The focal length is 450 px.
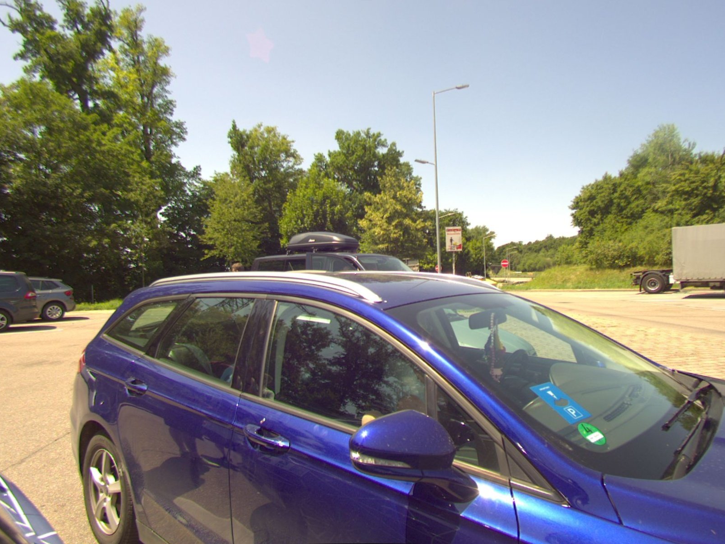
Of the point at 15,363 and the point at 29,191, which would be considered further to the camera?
the point at 29,191

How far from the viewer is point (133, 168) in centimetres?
3011

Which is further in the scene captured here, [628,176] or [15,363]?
[628,176]

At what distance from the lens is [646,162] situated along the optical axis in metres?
47.8

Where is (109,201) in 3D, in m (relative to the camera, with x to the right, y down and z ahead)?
(-16.63, -4.48, 30.02)

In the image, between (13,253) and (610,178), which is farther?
(610,178)

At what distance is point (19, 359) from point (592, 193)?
161 feet

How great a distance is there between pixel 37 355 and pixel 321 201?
27767mm

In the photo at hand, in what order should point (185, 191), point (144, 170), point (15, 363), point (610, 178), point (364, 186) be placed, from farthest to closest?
point (364, 186), point (610, 178), point (185, 191), point (144, 170), point (15, 363)

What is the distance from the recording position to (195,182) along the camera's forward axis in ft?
143

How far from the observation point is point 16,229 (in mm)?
24658

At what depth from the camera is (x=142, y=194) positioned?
26.0m

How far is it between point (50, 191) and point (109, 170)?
561 cm

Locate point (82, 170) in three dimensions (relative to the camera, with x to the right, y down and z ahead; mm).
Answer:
(-15781, -5567, 25690)

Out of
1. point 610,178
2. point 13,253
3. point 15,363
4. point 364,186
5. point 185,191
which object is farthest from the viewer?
point 364,186

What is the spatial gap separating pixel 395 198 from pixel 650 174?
3212cm

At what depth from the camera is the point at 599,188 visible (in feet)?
153

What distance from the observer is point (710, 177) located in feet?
117

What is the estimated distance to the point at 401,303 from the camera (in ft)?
8.48

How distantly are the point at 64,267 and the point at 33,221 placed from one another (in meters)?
3.52

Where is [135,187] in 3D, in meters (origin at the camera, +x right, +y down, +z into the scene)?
(-12.67, -4.61, 25.49)

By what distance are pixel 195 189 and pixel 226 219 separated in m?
14.4

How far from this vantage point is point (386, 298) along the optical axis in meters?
2.46
